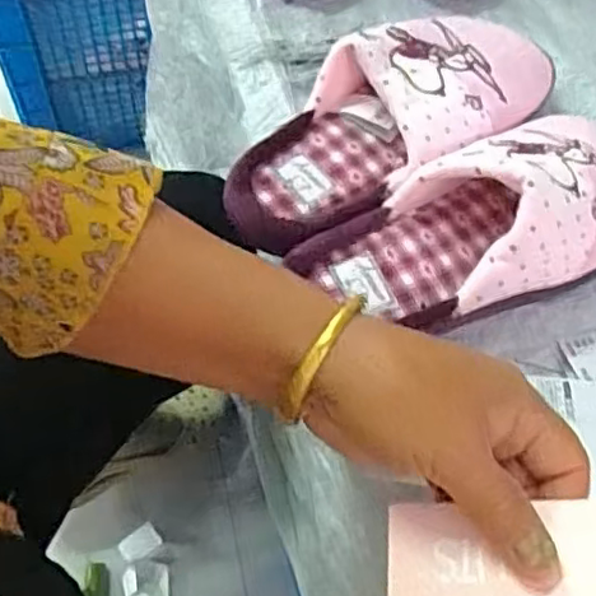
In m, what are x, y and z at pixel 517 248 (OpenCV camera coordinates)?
(0.113, -0.026, 0.386)

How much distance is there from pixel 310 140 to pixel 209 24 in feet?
0.52

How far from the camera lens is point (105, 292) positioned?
12.57 inches

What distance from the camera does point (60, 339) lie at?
34.3 cm

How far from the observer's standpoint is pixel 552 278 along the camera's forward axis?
1.353ft

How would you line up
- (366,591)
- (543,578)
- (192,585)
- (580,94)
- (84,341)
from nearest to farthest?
(543,578), (84,341), (366,591), (580,94), (192,585)

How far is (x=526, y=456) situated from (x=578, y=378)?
0.372ft

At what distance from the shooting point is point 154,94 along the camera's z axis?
85.0 cm

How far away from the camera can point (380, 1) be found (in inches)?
21.51

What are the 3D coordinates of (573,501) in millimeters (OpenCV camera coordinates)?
(113, 81, 319)

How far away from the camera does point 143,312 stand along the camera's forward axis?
12.67 inches

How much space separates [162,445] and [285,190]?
0.50 m

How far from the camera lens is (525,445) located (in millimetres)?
324

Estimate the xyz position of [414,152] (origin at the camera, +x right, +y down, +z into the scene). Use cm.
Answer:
(6.8, -8.6, 43.1)

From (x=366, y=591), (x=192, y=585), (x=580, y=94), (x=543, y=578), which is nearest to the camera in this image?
(x=543, y=578)

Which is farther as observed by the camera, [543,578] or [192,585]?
[192,585]

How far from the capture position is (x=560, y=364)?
1.399 feet

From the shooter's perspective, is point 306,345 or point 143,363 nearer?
point 306,345

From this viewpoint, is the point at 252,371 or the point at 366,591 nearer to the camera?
the point at 252,371

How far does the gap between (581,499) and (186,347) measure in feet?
0.57

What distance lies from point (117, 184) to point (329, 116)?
0.607ft

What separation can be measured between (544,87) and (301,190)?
7.09 inches

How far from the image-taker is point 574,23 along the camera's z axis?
563mm
